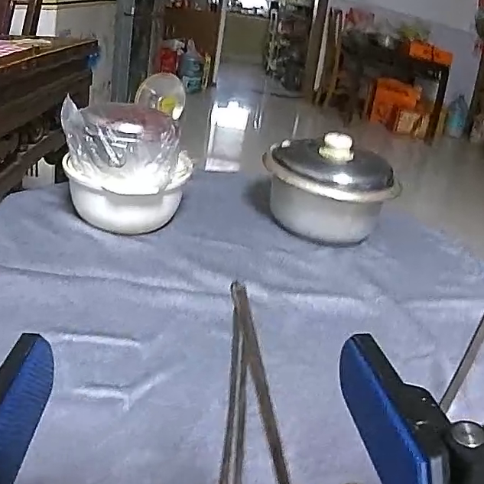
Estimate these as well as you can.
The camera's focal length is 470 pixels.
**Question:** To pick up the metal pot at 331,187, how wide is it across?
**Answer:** Approximately 7.7 inches.

